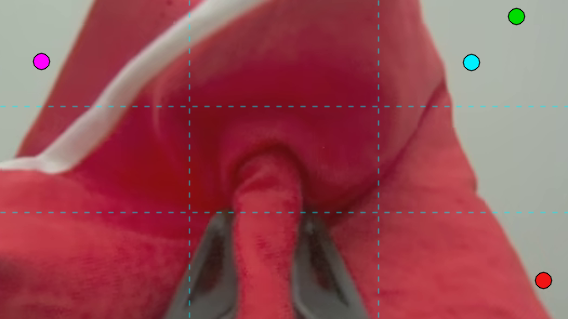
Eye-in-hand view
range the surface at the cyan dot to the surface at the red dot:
26 centimeters
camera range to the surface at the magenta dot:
46 centimeters
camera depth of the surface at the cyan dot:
59 centimeters
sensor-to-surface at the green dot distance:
61 centimeters
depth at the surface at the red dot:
59 centimeters
